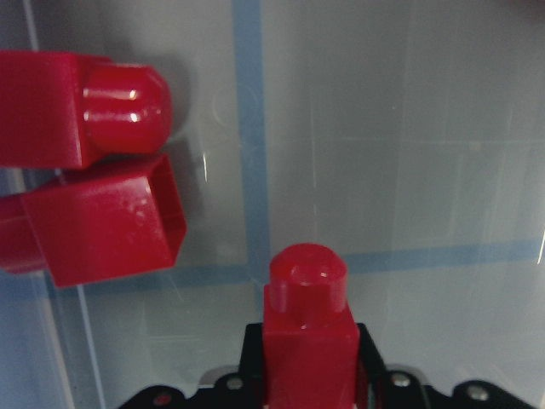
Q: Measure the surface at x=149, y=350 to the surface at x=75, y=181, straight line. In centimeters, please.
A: 9.3 centimeters
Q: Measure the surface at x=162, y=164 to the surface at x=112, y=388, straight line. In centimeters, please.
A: 11.3 centimeters
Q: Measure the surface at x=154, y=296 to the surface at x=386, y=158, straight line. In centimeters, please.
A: 11.1 centimeters
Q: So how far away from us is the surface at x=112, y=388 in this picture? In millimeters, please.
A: 178 millimeters
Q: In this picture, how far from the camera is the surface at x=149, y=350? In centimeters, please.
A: 17.3 centimeters
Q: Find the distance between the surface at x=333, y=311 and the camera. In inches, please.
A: 5.2 inches
